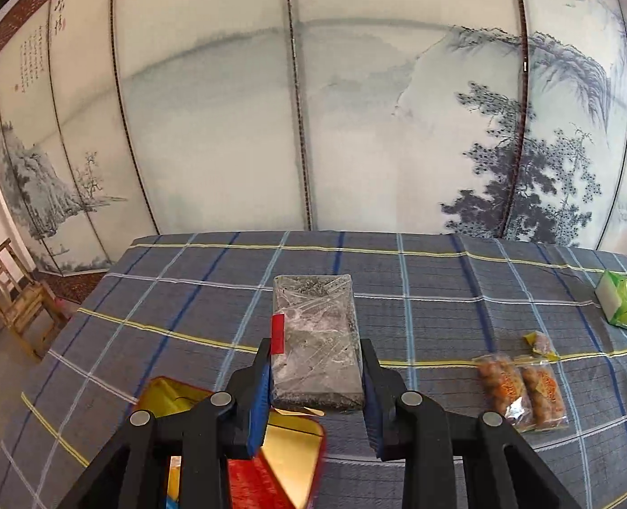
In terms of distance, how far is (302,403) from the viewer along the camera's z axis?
9.3cm

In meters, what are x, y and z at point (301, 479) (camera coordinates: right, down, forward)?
(-0.011, 0.191, 0.177)

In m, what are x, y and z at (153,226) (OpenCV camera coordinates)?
(-0.513, -0.099, 0.780)

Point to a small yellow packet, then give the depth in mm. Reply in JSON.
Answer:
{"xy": [541, 343], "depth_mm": 231}

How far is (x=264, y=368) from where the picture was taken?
9.3 cm

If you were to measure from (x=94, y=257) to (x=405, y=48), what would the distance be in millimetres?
1438

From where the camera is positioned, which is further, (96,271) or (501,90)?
(96,271)

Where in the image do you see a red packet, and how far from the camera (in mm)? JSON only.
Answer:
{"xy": [255, 496], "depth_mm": 152}

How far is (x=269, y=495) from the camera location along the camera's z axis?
0.16 meters

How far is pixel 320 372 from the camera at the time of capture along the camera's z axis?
100mm

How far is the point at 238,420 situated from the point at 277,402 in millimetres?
30

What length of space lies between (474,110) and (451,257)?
331 mm

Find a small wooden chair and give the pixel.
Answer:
(18, 299)

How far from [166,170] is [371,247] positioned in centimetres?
58.1

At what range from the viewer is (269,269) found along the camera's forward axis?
0.44 metres

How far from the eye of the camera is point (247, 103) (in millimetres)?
540

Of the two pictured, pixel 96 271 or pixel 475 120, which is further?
pixel 96 271

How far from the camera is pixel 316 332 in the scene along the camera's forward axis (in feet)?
0.37

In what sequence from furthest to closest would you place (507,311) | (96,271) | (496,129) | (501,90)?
1. (96,271)
2. (496,129)
3. (501,90)
4. (507,311)

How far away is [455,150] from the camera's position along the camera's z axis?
0.52 m
